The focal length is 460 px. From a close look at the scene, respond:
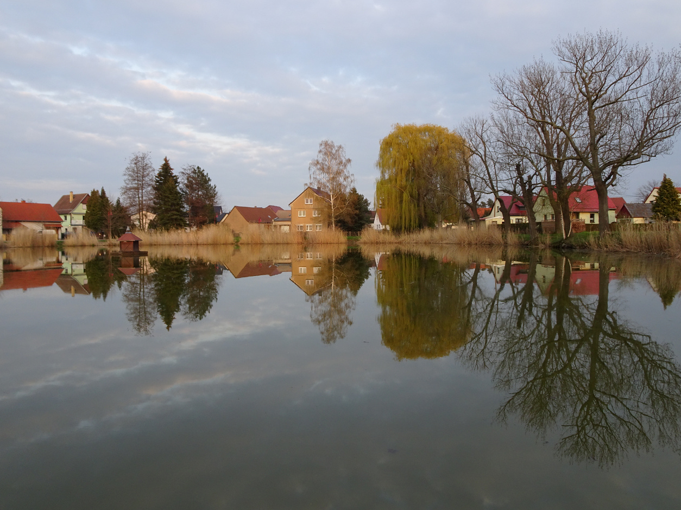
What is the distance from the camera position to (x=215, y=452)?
2.63 metres

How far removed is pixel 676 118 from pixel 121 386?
2250cm

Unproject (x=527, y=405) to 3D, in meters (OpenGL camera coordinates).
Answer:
(1.32, -1.06, -3.36)

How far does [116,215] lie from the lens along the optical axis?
4956 centimetres

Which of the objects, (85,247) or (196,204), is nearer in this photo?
(85,247)

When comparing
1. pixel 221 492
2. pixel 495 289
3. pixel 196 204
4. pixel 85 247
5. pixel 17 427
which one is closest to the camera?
pixel 221 492

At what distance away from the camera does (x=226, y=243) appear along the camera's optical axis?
36769 mm

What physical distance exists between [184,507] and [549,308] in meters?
6.03

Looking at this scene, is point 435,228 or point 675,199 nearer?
point 435,228

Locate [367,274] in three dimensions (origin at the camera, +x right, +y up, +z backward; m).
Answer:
(0.73, -0.53, -12.56)

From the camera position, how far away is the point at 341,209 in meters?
44.9

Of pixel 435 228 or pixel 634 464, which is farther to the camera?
pixel 435 228

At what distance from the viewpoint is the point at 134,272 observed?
13.6 metres

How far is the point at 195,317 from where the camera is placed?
6571 mm

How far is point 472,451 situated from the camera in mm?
2666

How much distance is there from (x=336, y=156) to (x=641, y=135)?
2711 centimetres

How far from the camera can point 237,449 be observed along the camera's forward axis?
2.67 metres

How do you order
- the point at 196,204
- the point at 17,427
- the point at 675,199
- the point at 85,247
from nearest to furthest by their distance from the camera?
the point at 17,427, the point at 85,247, the point at 675,199, the point at 196,204

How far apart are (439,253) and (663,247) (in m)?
8.32

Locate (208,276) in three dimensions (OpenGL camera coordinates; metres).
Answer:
(-3.48, -0.57, -11.97)

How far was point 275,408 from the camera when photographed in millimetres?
3288

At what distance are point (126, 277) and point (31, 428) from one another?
10011mm

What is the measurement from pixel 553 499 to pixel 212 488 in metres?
1.64
